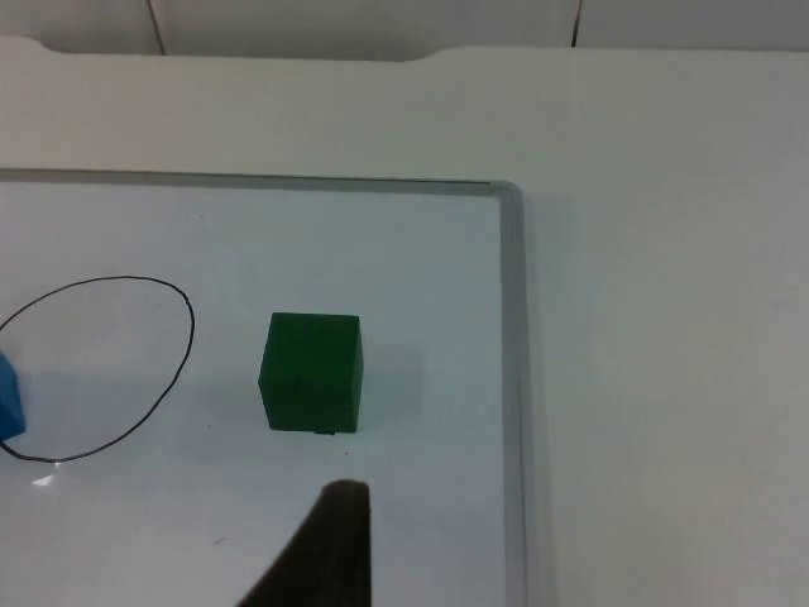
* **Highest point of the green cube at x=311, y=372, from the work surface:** 5 centimetres
